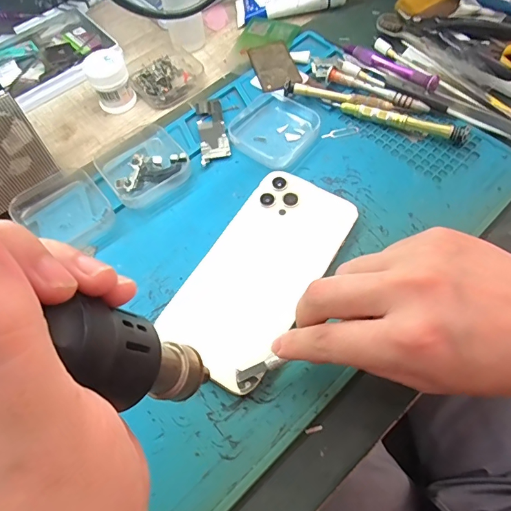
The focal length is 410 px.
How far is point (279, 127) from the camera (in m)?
0.34
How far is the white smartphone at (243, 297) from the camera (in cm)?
28.4
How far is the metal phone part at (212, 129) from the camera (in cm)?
35.1
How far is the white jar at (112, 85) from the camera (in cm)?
36.9
